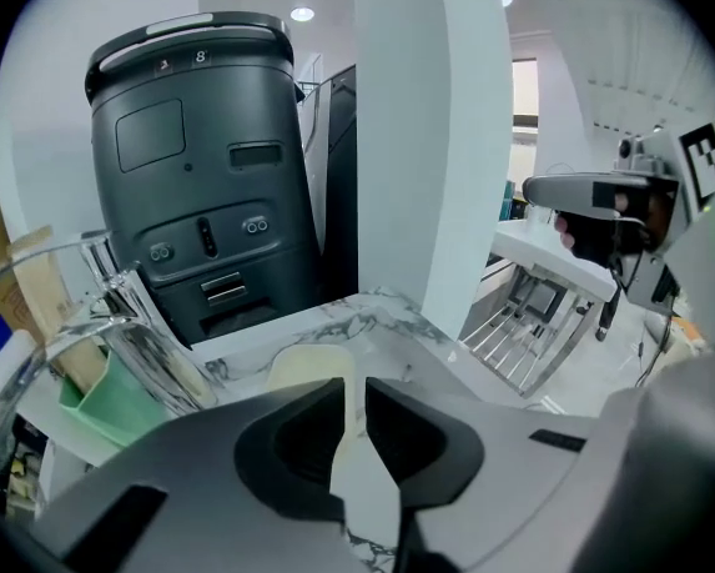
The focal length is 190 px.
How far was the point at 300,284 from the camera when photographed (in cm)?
53.6

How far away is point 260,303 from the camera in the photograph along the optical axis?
0.490 m

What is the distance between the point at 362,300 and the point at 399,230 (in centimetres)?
16.4

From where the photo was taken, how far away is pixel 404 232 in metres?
0.310

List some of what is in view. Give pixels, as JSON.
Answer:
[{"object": "cream dish", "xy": [305, 366]}]

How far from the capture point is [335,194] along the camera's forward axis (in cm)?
63.4

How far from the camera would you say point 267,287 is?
481 mm

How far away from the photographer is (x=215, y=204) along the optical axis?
331 millimetres

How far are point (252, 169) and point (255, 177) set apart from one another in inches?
0.80

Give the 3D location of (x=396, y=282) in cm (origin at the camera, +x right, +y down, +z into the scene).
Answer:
(7.7, -0.7, 36.9)

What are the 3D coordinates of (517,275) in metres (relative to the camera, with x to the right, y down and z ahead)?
(0.919, -0.061, 0.902)

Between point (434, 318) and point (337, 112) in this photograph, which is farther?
point (337, 112)

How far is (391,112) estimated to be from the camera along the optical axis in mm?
240

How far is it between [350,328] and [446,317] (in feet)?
0.933

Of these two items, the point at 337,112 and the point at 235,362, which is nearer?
the point at 235,362

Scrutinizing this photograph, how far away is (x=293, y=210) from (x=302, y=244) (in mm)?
94

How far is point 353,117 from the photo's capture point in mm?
439

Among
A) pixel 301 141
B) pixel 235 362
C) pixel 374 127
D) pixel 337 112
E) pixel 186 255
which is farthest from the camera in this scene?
pixel 337 112
